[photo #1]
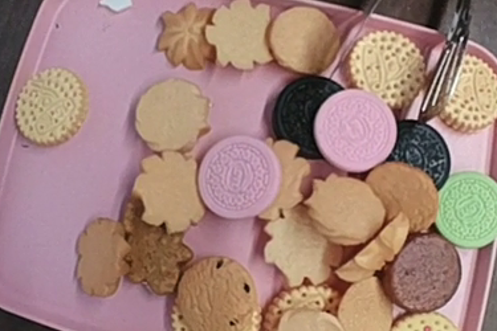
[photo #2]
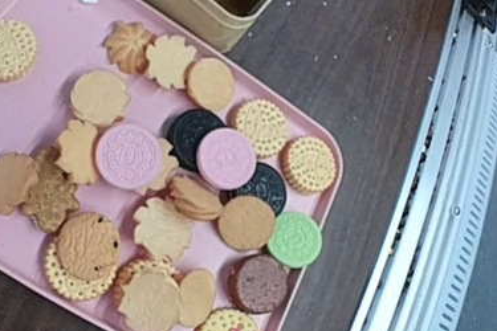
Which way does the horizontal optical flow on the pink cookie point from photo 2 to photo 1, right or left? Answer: right
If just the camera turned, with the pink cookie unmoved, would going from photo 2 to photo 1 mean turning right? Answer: no
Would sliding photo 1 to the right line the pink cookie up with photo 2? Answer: no
